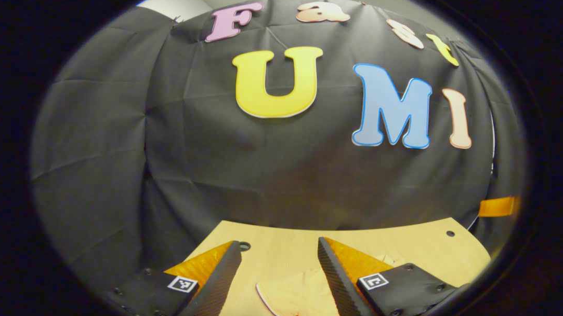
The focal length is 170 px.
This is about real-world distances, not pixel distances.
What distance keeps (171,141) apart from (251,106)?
432mm

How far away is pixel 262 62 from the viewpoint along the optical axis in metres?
0.57

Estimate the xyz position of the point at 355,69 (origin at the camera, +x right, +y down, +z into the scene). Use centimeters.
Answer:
(28.3, -38.8, 50.4)

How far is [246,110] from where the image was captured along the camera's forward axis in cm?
60.3

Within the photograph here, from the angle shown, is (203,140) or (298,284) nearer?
(298,284)

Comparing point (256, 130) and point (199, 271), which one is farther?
point (256, 130)

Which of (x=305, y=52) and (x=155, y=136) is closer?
(x=305, y=52)

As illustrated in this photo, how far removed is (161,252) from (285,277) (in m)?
0.92

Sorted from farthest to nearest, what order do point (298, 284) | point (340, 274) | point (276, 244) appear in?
point (276, 244), point (298, 284), point (340, 274)

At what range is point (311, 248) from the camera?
0.51 meters

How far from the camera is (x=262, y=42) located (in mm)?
565

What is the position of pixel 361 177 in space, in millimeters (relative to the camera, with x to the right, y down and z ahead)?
(302, 81, 576)

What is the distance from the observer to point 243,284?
319mm

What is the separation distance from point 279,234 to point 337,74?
74.2 centimetres

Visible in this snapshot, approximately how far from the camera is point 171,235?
28.34 inches

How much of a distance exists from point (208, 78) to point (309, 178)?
2.116 ft

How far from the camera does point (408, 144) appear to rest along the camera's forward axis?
0.53 metres

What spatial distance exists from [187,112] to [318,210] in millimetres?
736

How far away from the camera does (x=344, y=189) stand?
59.3 centimetres

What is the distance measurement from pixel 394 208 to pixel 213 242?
76.4 cm

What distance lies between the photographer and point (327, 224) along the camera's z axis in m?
0.63

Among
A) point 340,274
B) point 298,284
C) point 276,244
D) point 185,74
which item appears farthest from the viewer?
point 185,74

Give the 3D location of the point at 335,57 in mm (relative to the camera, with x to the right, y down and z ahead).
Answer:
(214, -457, 522)
